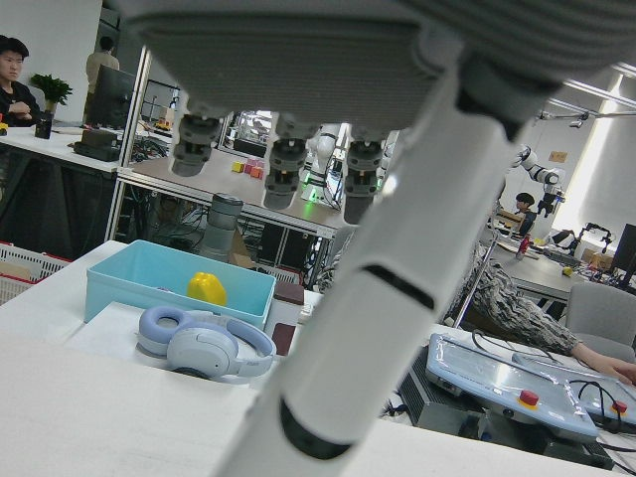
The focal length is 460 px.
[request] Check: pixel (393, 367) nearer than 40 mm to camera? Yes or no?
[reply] No
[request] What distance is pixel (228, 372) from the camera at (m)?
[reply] Approximately 0.638 m
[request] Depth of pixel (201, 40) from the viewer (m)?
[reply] Approximately 0.084 m
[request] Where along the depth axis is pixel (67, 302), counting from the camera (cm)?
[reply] Approximately 85.9 cm
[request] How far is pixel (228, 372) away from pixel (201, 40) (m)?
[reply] Approximately 0.607 m
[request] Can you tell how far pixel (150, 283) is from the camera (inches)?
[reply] Approximately 39.5 in
